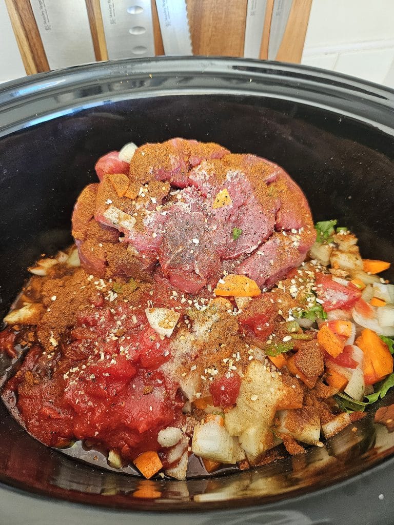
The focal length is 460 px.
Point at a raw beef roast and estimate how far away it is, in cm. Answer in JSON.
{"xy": [192, 216], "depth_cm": 28.7}
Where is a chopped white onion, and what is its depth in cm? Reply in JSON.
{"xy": [214, 442], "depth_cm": 26.1}
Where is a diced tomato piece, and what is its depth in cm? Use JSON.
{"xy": [335, 293], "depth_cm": 29.2}
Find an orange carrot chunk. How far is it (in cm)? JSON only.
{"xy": [237, 286], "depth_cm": 28.6}
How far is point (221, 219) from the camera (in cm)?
29.0
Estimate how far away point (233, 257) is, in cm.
29.4
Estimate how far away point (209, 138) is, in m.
0.336
